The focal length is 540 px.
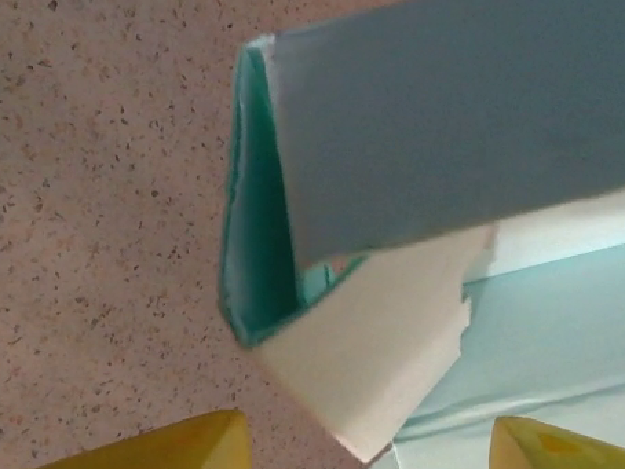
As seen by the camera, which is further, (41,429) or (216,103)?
(216,103)

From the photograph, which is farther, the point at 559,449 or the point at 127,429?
the point at 127,429

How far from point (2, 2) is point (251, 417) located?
227 millimetres

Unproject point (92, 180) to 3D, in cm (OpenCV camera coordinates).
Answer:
(-8.1, -2.0, 20.7)

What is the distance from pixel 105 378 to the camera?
0.22 metres

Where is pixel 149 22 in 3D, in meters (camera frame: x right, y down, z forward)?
(-0.063, -0.083, 0.217)

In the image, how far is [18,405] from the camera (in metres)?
0.20

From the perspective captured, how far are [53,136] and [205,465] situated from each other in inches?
6.09

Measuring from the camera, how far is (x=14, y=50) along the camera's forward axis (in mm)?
179

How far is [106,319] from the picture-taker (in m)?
0.22

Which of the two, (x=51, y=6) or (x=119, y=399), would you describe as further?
(x=119, y=399)

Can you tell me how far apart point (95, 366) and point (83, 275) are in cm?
3.8

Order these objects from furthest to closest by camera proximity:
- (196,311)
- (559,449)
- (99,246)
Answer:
1. (196,311)
2. (99,246)
3. (559,449)

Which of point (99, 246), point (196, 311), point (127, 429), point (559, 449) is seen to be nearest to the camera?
point (559, 449)

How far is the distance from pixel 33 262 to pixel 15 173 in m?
0.03

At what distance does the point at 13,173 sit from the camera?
18.3 cm

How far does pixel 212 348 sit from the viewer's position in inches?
10.68

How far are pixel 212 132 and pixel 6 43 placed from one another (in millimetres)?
91

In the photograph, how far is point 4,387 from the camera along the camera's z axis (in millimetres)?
190

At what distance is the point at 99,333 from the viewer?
21.8 centimetres

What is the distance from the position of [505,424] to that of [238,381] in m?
0.23

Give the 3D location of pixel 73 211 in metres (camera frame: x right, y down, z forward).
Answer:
(-0.086, -0.008, 0.202)

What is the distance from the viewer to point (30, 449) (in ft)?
0.66
